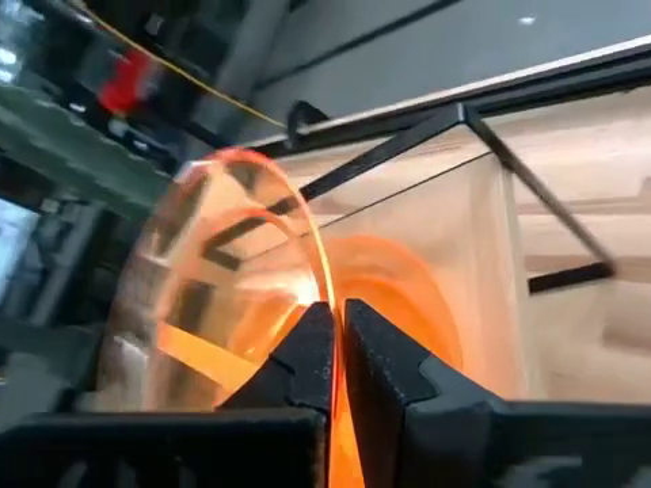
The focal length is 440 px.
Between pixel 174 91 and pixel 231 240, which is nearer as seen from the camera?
pixel 231 240

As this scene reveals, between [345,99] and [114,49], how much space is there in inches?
56.48

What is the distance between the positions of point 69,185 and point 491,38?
70.57 inches

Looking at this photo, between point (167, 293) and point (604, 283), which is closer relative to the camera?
point (167, 293)

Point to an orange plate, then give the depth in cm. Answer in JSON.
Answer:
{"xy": [408, 288], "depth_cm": 20.4}

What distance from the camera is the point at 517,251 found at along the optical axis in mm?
182

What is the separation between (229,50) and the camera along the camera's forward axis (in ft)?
11.283

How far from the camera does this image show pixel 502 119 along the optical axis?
398 mm

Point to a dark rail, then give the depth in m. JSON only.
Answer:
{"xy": [398, 147], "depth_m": 0.198}

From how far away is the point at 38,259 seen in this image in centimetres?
94.9

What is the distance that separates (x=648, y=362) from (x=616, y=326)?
0.084 feet

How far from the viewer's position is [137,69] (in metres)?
2.422

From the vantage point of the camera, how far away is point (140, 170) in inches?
17.40

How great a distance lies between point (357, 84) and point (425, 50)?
1.363ft

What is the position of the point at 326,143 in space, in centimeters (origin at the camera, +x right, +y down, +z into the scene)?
(0.0, -13.2, 57.9)

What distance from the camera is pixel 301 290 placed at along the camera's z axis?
0.155 meters

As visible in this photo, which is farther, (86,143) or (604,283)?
(86,143)

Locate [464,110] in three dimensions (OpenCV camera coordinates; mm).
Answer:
(56, -54, 181)

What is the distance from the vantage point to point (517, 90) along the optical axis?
379 mm
